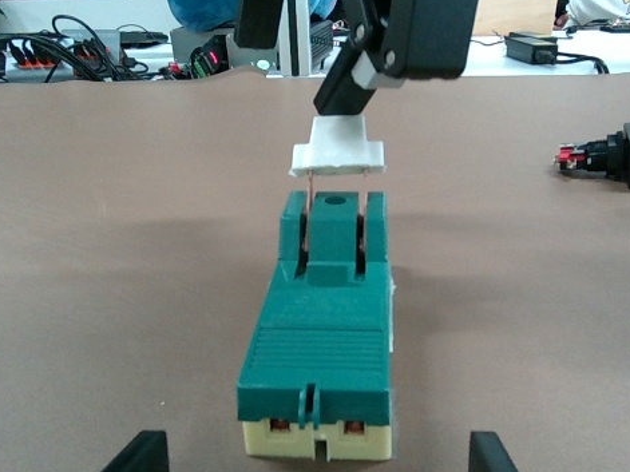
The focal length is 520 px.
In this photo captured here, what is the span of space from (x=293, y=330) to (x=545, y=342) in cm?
10.5

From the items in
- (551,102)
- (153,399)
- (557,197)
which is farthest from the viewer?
(551,102)

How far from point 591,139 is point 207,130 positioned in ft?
1.13

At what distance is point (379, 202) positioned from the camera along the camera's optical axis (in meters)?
0.21

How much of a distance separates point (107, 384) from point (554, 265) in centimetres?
20.8

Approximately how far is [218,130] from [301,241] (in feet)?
1.06

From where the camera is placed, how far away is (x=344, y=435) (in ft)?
0.48

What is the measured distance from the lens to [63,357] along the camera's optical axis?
206 mm

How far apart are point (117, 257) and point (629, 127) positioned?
1.111ft

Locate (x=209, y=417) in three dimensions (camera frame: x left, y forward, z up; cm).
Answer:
(3.5, 17.3, -6.1)

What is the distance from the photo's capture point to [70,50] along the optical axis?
82.8 cm

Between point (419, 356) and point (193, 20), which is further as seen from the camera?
point (193, 20)

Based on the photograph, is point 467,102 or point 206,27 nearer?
point 467,102

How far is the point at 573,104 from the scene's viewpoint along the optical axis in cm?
54.7

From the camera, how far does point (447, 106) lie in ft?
1.83

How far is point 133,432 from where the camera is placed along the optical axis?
16.9 cm

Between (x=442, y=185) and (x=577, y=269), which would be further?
(x=442, y=185)

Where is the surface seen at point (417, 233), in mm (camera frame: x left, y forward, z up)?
(-58, 290, 1)

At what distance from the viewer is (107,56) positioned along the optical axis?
838mm

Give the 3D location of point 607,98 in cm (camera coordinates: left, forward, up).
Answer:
(-33.3, 57.3, 15.7)

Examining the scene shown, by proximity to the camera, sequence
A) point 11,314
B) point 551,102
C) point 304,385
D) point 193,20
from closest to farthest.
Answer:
point 304,385, point 11,314, point 551,102, point 193,20

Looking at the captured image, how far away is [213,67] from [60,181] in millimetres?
490

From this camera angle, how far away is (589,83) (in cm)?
64.6
